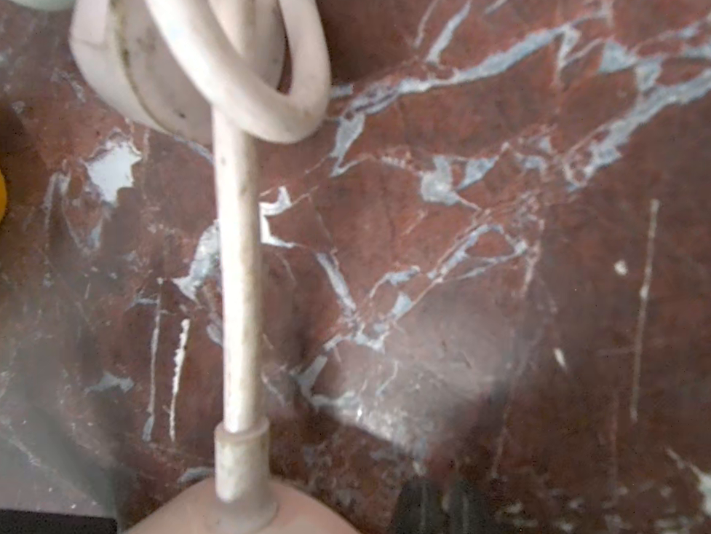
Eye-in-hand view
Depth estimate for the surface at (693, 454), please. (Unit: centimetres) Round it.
~8 centimetres
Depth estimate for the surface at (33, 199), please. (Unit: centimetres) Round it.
~17 centimetres
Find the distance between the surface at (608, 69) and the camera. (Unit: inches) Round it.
~3 inches
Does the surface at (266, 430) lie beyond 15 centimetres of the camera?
No
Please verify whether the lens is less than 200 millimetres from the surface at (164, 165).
Yes
